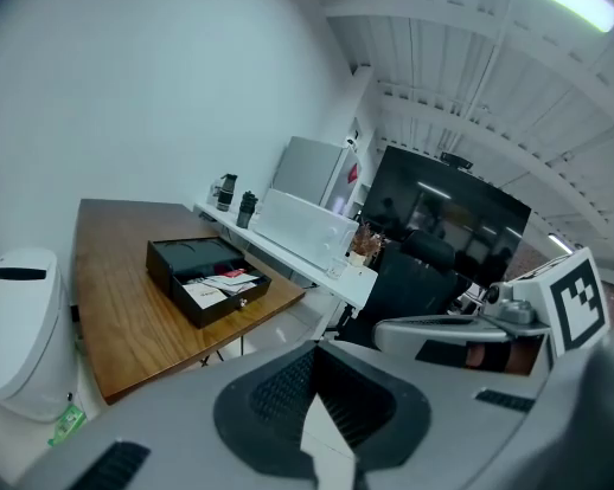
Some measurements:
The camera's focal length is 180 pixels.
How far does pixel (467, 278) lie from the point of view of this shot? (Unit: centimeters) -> About 104.4 cm.
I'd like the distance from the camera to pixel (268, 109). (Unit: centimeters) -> Its depth is about 118.3 cm.
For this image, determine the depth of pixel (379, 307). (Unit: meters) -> About 1.090 m from the camera.
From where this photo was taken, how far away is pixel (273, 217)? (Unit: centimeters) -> Approximately 89.2 cm.
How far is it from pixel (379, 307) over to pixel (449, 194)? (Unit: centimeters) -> Around 95.7 cm.
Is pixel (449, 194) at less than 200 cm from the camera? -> yes
